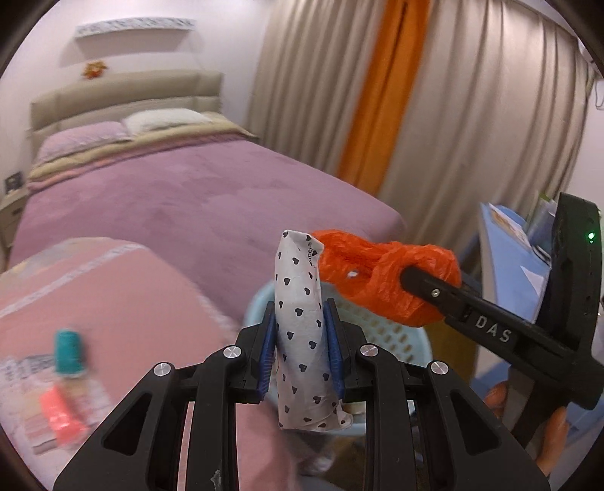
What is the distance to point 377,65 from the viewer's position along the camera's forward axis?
126.8 cm

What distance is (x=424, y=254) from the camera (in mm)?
142

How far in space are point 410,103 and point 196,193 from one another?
5.007ft

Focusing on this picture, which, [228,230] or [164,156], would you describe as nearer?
[228,230]

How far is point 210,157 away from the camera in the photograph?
3.993ft

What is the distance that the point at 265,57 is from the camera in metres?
1.796

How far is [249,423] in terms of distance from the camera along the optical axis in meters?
0.161

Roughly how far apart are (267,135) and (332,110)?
81.4cm

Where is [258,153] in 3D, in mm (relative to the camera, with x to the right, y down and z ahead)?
(-289, -639, 1420)

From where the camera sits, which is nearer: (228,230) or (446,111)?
(228,230)

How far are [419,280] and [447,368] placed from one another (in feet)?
0.256

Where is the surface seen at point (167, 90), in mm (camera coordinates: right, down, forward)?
(-1158, -1372, 1390)

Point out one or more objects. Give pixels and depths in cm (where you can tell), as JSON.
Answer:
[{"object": "orange bag", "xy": [381, 279], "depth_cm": 15.0}, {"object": "purple bed", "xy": [196, 196], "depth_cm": 81.5}, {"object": "teal bottle", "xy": [70, 351]}, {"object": "light blue perforated basket", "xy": [392, 332], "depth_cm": 34.8}]

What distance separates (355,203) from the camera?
107.6 cm

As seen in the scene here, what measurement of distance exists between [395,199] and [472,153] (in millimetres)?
690

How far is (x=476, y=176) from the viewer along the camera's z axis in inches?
45.29

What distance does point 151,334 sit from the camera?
7.81 inches

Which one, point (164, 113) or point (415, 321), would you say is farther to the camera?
point (164, 113)
